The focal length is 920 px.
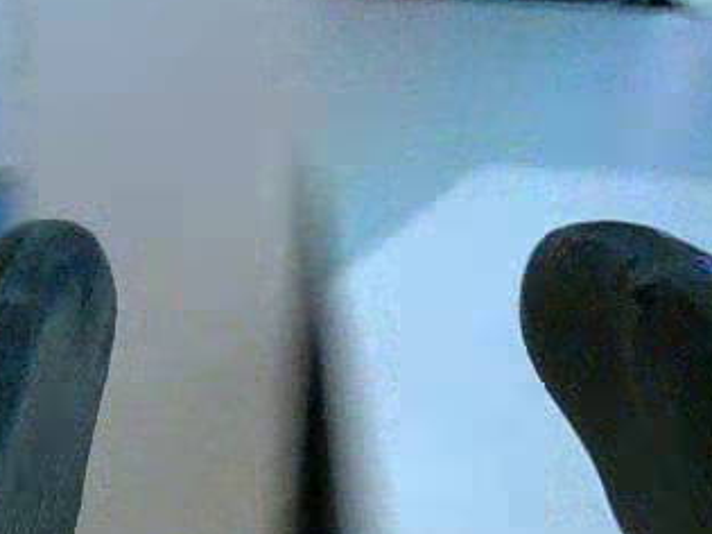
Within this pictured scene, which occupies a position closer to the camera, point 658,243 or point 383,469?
point 658,243

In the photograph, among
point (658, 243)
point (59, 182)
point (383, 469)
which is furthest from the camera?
point (59, 182)

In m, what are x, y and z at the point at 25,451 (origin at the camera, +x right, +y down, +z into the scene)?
(-0.024, 0.013, 0.066)

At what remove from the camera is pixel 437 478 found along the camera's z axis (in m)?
0.232

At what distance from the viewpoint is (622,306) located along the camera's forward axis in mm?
86

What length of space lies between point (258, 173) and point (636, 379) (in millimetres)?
203

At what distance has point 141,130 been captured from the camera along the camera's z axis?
269mm

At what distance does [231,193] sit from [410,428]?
8.8 cm

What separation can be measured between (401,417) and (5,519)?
0.196 metres

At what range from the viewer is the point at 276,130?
0.889 ft

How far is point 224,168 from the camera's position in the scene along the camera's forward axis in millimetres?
276

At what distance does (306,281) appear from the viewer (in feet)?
1.038

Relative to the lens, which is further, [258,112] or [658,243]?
[258,112]

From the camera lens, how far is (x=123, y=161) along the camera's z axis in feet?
0.898

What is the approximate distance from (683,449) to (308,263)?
25.3 centimetres

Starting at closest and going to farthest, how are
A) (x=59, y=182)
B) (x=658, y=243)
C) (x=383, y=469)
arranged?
(x=658, y=243)
(x=383, y=469)
(x=59, y=182)

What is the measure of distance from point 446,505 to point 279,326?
9.8 cm

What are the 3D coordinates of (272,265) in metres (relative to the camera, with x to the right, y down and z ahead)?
(-0.027, -0.001, 0.293)

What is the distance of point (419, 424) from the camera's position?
25.1 centimetres

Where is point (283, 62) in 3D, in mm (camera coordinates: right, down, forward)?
(-21, -59, 261)

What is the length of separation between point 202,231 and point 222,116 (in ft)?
0.127

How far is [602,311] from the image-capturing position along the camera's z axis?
3.53 inches
